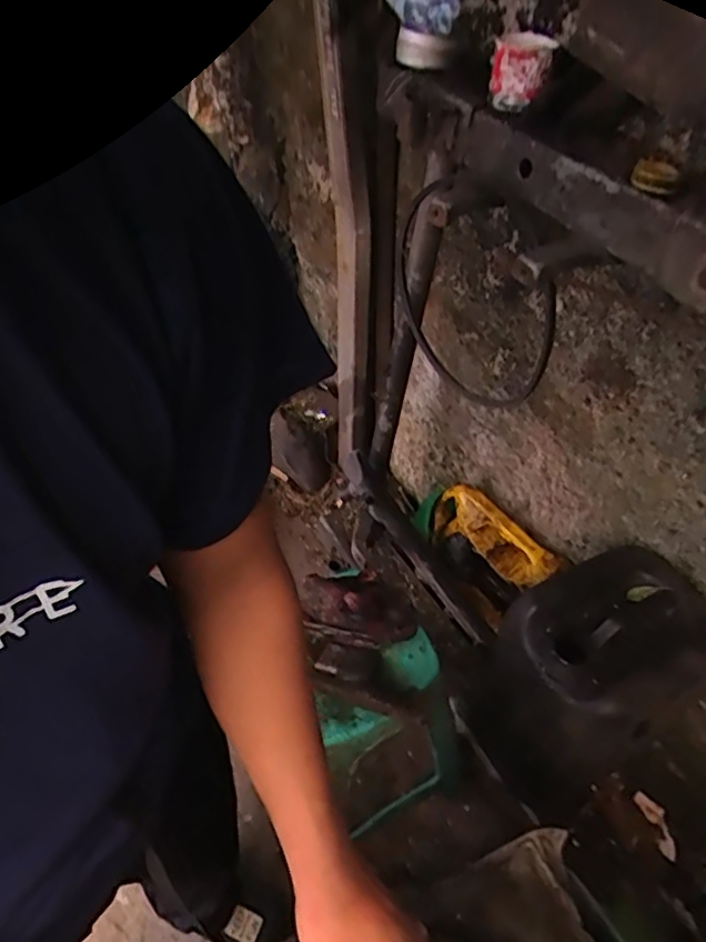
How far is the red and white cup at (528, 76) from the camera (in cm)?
73.4
